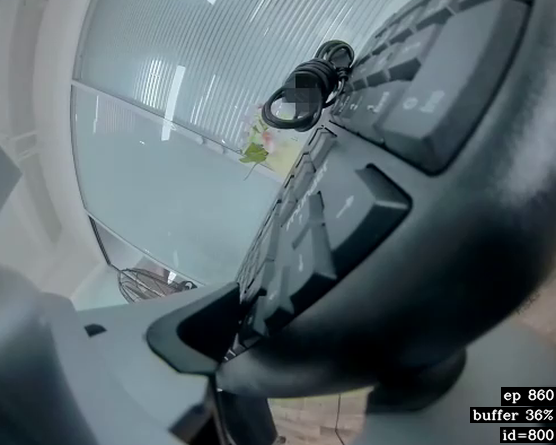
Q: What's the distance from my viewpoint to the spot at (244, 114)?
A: Its depth is about 55.7 centimetres.
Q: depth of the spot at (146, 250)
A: Maybe 122.1 centimetres.
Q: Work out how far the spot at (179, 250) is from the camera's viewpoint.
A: 111.0 centimetres or so.
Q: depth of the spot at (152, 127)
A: It's roughly 63.9 centimetres from the lens.
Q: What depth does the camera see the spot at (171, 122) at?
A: About 61.0 centimetres.
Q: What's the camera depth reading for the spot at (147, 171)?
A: 78.6 centimetres or so.
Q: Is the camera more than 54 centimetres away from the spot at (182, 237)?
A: Yes
